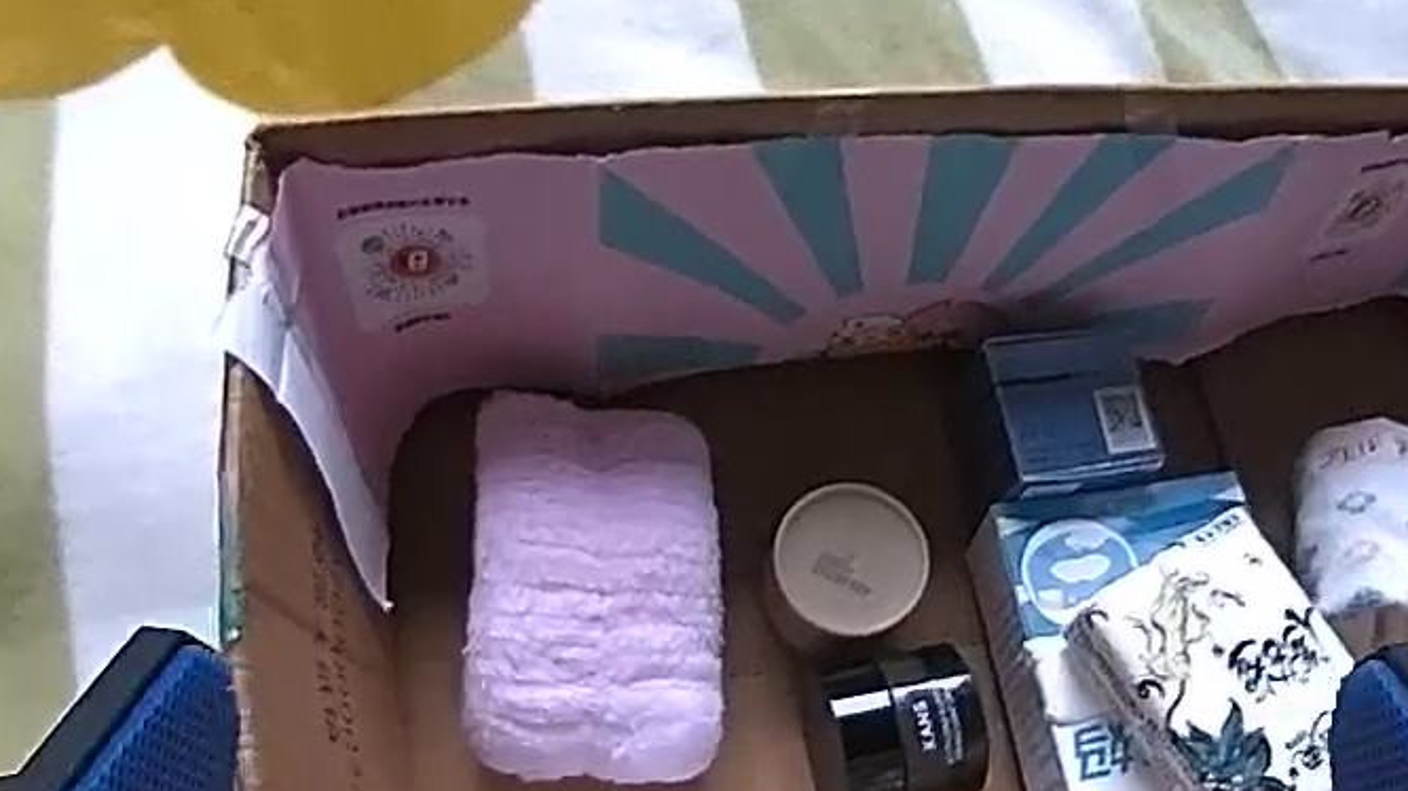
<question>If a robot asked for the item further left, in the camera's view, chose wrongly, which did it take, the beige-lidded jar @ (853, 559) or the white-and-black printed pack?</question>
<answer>the white-and-black printed pack</answer>
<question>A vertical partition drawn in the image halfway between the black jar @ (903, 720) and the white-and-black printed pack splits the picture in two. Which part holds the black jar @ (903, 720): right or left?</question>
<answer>left</answer>
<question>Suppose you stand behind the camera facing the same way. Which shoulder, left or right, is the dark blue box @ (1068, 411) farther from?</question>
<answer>left</answer>
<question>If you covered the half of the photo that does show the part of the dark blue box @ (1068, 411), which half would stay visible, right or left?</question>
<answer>left</answer>
